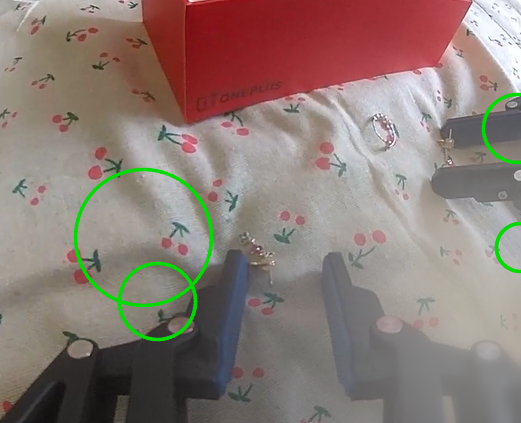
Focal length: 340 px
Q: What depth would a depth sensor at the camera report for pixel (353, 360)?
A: approx. 2.7 inches
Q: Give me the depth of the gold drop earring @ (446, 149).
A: approx. 6.3 inches
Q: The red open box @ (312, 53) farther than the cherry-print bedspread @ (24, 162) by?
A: approx. 1.0 inches
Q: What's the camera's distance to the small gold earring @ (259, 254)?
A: approx. 4.6 inches
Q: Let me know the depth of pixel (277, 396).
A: approx. 3.6 inches
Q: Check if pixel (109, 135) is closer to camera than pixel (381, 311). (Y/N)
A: N
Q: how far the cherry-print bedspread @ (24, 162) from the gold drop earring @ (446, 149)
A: approx. 8.0 inches
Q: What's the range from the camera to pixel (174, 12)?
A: approx. 4.0 inches
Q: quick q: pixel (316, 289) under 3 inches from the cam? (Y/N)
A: N
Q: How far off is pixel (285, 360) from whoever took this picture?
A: approx. 3.9 inches
